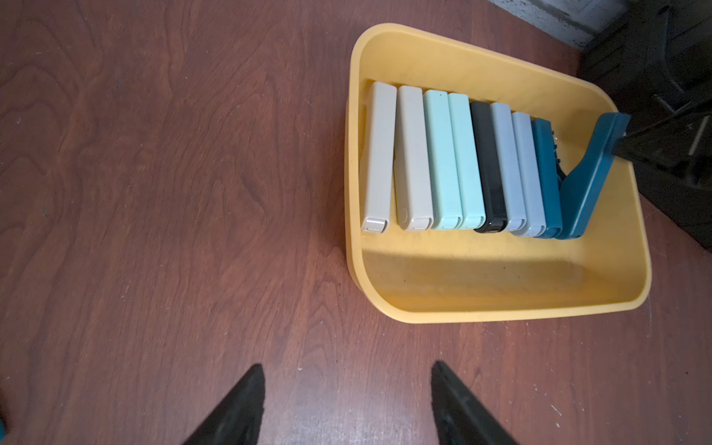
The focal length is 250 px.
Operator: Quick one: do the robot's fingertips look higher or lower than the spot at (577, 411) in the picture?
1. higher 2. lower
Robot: 1. higher
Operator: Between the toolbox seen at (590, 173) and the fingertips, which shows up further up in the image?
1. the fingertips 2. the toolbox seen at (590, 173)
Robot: 2. the toolbox seen at (590, 173)
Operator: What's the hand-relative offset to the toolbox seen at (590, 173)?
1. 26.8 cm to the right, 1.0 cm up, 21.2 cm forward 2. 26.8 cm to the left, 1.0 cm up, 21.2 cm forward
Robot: 1. 26.8 cm to the right, 1.0 cm up, 21.2 cm forward
